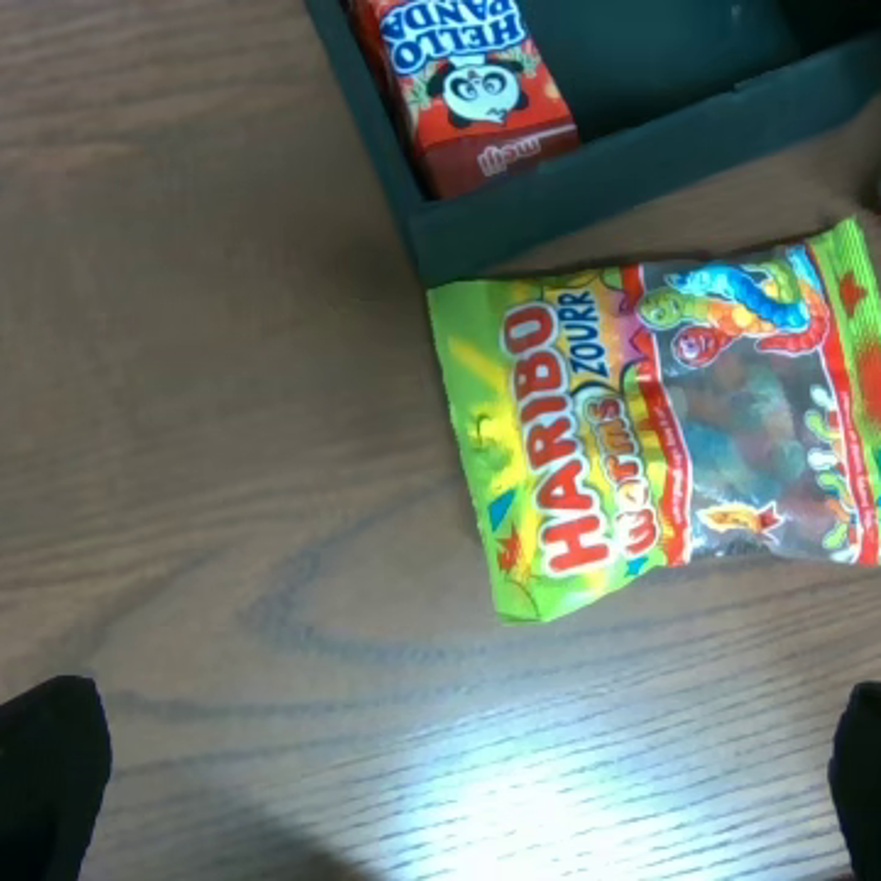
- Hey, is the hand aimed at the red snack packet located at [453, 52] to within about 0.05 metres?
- no
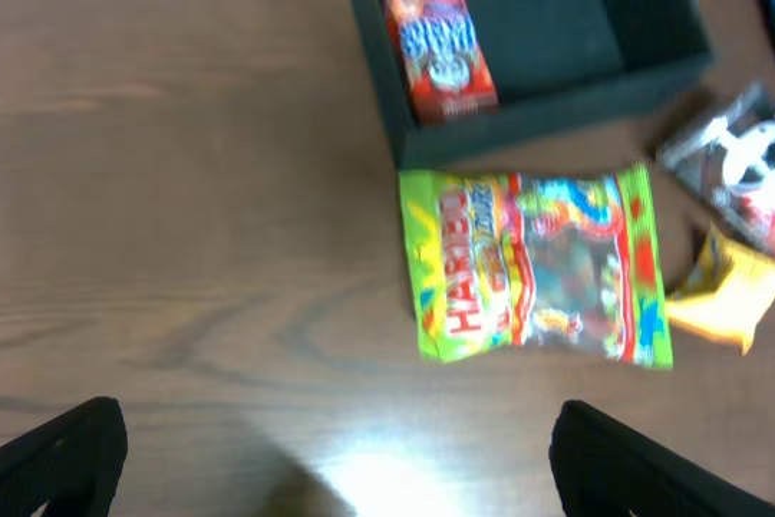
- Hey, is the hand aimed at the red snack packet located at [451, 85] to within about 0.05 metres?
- no
